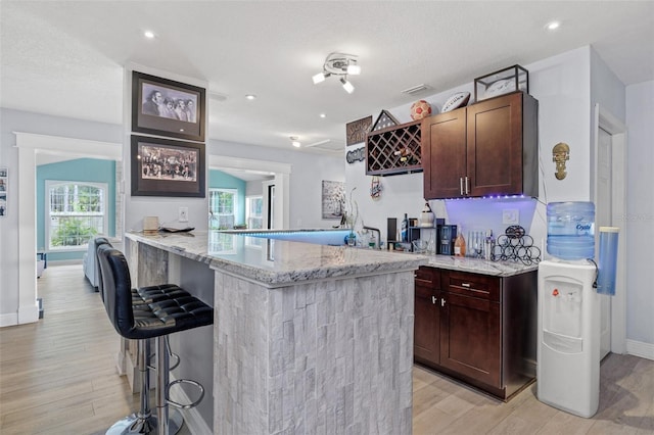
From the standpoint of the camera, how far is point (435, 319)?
2.71 m

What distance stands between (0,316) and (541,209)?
5637 mm

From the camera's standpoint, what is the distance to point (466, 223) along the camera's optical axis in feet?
10.6

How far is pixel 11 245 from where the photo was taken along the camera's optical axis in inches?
156

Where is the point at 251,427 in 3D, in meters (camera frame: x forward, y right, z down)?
(1.00, -0.22, 0.62)

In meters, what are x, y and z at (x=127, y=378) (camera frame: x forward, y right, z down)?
(2.62, -1.53, 1.23)

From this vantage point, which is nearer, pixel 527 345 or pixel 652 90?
pixel 527 345

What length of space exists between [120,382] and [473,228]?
3.20 metres

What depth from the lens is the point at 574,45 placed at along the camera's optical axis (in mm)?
2490

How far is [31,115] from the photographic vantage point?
406 cm

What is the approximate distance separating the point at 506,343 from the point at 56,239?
9.79 meters

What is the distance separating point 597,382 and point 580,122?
1.81 metres

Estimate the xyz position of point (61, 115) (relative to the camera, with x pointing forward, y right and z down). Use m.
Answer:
(4.20, -3.27, -1.25)

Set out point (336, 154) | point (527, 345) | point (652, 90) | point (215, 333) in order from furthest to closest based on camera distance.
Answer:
point (336, 154) → point (652, 90) → point (527, 345) → point (215, 333)

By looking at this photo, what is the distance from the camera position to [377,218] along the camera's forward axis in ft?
13.5

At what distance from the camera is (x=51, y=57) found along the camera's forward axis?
2727 millimetres

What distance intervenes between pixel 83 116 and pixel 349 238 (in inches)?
144

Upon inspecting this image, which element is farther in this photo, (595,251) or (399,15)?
(595,251)

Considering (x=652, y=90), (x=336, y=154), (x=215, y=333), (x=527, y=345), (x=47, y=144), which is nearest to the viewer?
(x=215, y=333)

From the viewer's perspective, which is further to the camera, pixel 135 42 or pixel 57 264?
pixel 57 264

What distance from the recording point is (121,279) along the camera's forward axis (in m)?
1.32

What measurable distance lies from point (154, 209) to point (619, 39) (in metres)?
3.82

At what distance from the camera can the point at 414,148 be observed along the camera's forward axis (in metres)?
3.42
